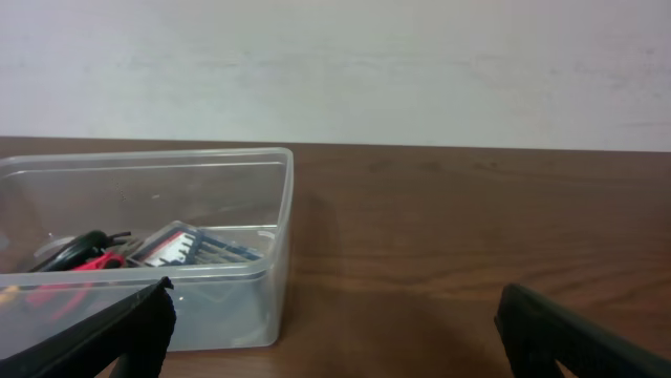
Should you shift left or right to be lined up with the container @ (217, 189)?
Left
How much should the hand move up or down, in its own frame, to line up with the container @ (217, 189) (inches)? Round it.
Down: 4 in
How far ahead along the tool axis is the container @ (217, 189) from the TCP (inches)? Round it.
11 in
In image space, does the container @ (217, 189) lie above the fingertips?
Yes
